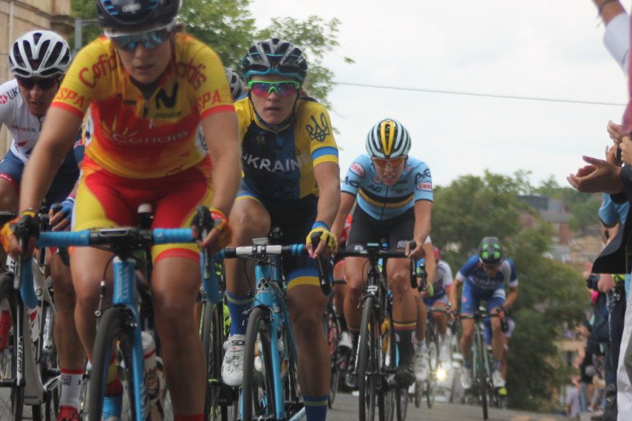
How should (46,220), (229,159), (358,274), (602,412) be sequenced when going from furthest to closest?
1. (602,412)
2. (358,274)
3. (46,220)
4. (229,159)

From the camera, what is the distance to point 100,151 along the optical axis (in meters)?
5.93

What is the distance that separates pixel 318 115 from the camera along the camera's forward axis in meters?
7.52

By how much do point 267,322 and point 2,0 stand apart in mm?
34591

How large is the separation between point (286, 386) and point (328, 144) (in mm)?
1398

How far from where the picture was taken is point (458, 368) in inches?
930

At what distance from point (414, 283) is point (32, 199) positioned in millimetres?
7072

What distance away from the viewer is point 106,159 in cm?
587

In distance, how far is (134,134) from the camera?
575 cm

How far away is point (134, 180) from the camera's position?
19.2ft

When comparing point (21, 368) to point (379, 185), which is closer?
point (21, 368)

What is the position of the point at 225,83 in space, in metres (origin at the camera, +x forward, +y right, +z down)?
(5.60, -0.38, -0.54)

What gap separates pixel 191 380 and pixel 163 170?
1.04 metres

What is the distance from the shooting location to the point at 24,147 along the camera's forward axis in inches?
318

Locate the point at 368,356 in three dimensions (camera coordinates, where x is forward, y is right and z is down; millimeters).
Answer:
(10340, 407, 1131)

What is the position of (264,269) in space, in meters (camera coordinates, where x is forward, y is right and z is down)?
(6.81, -0.26, 0.30)

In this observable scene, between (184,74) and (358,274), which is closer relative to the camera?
(184,74)

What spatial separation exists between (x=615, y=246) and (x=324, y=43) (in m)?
39.9

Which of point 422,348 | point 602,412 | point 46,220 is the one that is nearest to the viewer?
point 46,220

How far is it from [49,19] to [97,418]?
3865 centimetres

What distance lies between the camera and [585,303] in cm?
7997

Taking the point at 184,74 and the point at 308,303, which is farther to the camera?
the point at 308,303

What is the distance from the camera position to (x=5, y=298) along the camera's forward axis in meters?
6.83
